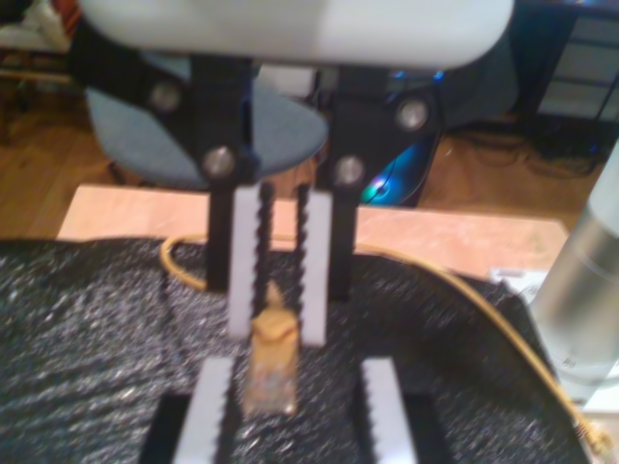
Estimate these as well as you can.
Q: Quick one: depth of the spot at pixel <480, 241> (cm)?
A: Roughly 74 cm.
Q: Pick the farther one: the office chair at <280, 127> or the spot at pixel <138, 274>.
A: The office chair at <280, 127>.
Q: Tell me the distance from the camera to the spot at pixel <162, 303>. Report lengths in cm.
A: Roughly 47 cm.
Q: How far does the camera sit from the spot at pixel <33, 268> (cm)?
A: Roughly 48 cm.
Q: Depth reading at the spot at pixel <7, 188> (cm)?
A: Roughly 207 cm.
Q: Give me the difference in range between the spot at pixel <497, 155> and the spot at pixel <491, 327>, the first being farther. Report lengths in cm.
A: Roughly 233 cm.
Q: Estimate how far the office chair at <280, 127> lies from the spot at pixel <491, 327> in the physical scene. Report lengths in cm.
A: Roughly 107 cm.
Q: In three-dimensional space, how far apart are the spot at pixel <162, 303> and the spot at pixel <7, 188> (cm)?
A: Roughly 187 cm.
